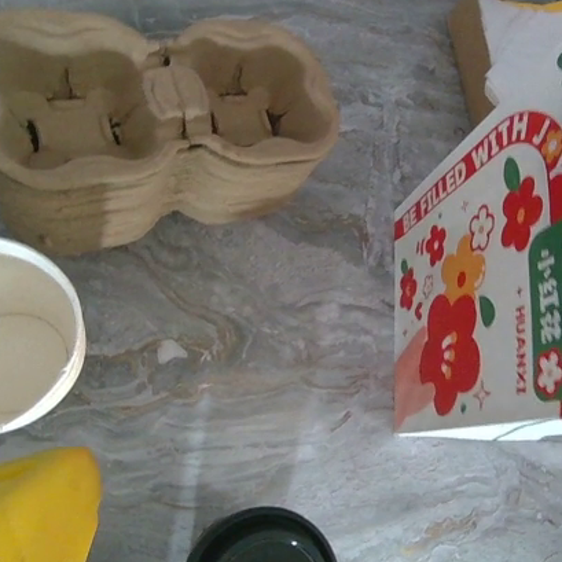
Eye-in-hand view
**In normalised coordinates running from -1 at the right edge to +1 at the left edge, is the brown pulp cup carrier's horizontal coordinate positive or negative?**
positive

**Cutting the photo along a vertical line between the brown pulp cup carrier and the black lid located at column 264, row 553, which half, left or right, would the black lid end up in?**
right

**If someone wants the gripper to touch the black lid, which way, left or right, should they move it in the camera's view?**
left

